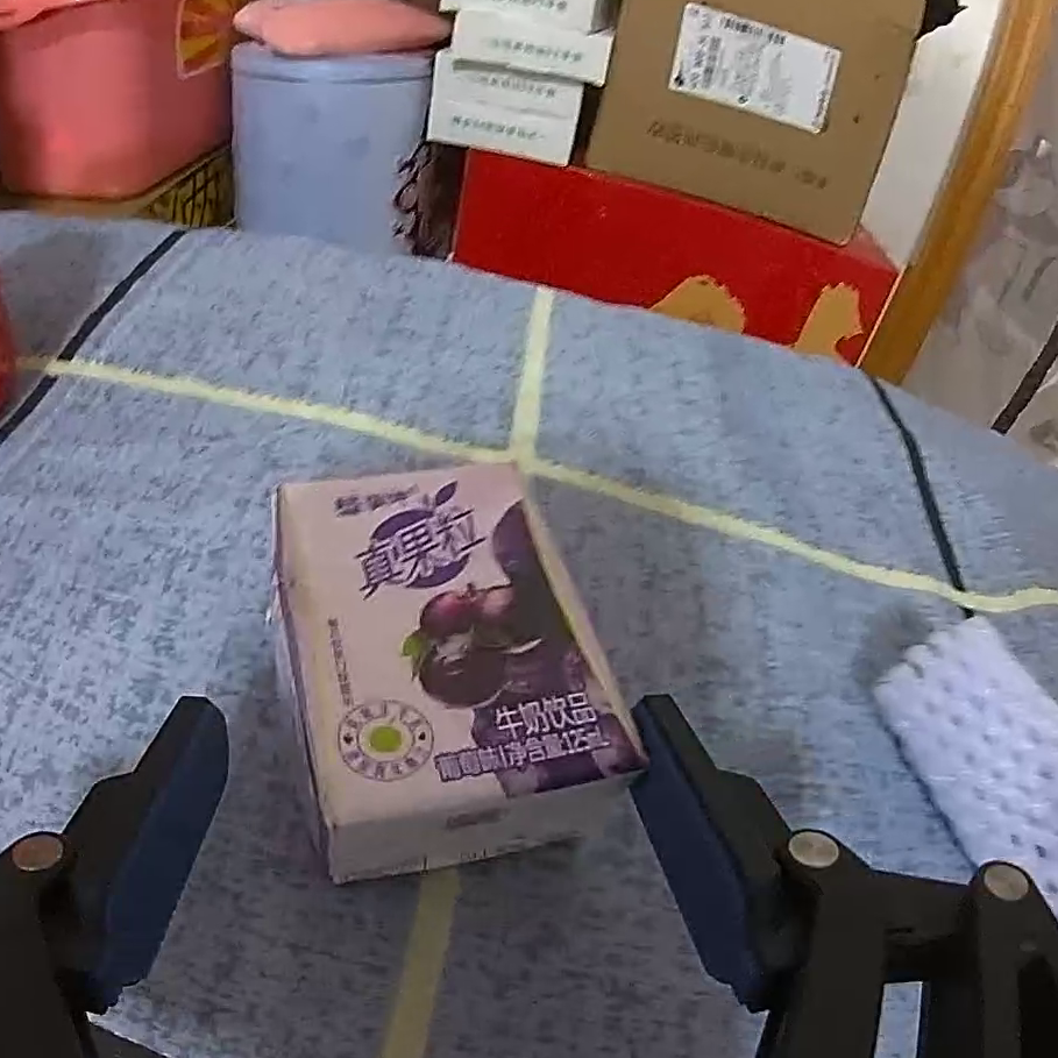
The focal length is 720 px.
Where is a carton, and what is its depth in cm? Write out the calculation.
Position in the image: (441, 667)
Opposite edges: (286, 694), (589, 623)
Apparent size = sqrt((589 - 286)^2 + (694 - 623)^2) = 311 px
Real size ≈ 5.2 cm
Distance from the camera = focal length * real size / apparent size = 720 * 5.2 / 311 = 12.0 cm
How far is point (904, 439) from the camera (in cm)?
23.8
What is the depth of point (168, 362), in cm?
21.7
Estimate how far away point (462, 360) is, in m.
0.233
